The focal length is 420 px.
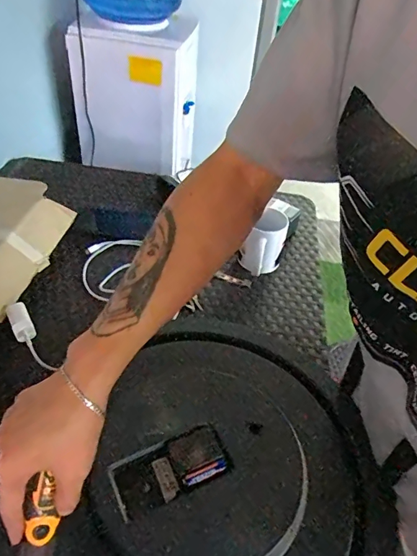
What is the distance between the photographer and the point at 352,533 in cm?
45.2

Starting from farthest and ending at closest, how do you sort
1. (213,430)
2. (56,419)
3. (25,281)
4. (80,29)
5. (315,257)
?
1. (80,29)
2. (315,257)
3. (25,281)
4. (213,430)
5. (56,419)

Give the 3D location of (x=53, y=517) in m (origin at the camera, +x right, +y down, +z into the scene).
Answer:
(-0.132, 0.204, 0.359)

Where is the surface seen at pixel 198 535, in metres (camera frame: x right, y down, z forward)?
(-0.010, 0.270, 0.441)

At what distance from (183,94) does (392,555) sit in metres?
1.086

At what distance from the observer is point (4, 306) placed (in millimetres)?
637

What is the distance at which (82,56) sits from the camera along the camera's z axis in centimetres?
104.7

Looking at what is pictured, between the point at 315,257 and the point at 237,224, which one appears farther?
the point at 315,257

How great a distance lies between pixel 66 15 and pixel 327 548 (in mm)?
1509

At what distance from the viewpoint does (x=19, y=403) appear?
355 mm

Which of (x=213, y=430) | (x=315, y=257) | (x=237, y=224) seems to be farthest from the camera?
(x=315, y=257)

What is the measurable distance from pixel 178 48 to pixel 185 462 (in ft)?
3.209

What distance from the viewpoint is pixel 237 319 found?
0.703 m

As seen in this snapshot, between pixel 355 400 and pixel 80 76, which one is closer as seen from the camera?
pixel 355 400

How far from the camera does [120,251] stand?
815mm

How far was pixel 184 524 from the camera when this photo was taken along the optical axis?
1.470 feet

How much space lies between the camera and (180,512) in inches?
17.95

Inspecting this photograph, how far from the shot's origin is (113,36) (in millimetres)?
1045

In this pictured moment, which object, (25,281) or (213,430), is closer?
(213,430)

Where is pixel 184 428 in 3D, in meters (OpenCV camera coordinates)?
(-0.029, 0.181, 0.511)

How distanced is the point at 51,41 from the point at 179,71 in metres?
0.422

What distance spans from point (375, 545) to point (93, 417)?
0.337 metres

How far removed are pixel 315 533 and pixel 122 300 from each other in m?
0.327
